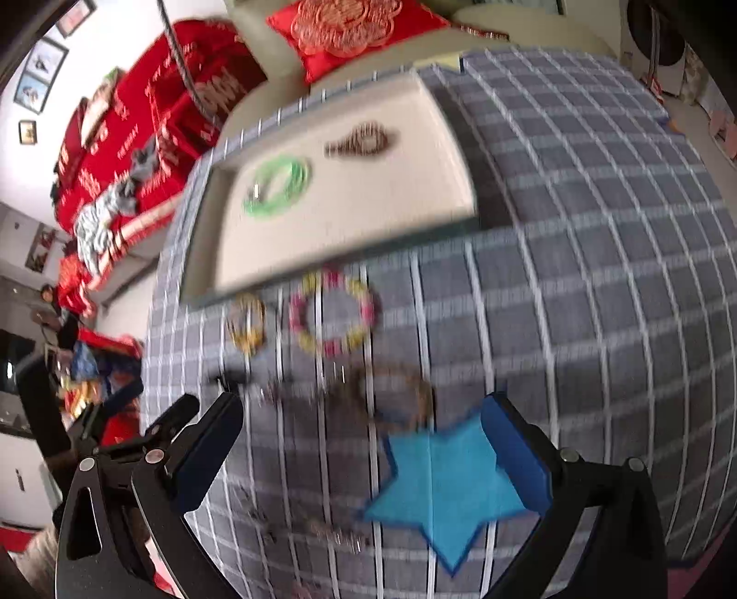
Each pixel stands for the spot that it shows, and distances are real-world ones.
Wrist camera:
Q: I'm wondering how far pixel [446, 454] is from pixel [195, 302].
A: about 26.2 cm
Q: Next, the distance between pixel [515, 147] and pixel [259, 193].
A: about 27.1 cm
Q: Which one is more in the foreground, pixel [247, 320] or pixel [259, 193]?
A: pixel [247, 320]
Q: Is the distance from the camera to pixel [195, 302] greater than the distance to pixel [446, 454]? Write 1 for yes and 0 for no.
A: 1
Q: Between pixel [247, 320] and pixel [329, 272], how far is it?
A: about 9.7 cm
Q: Say the depth of pixel [329, 272].
A: about 21.6 cm
